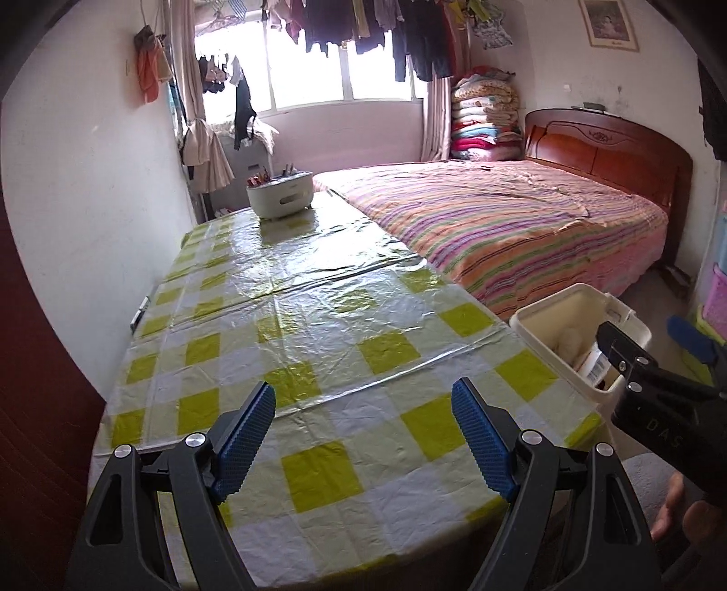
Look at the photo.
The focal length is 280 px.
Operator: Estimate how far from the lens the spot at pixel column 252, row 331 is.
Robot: about 36.6 cm
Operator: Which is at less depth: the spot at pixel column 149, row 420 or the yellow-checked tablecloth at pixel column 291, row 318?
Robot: the spot at pixel column 149, row 420
